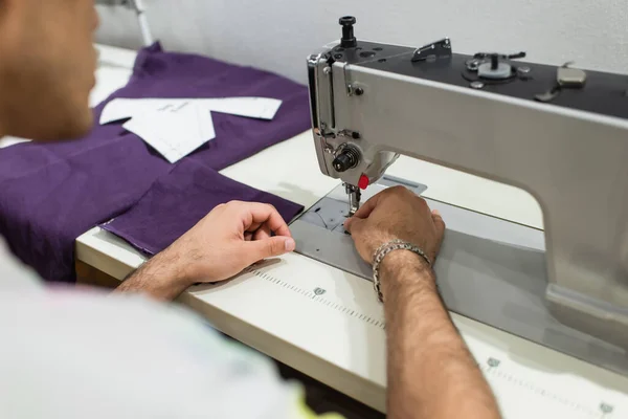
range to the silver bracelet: 891 millimetres
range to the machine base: 899 millimetres
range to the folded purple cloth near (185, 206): 1055 millimetres
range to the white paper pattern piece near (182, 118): 1266 millimetres
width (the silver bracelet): 57 millimetres
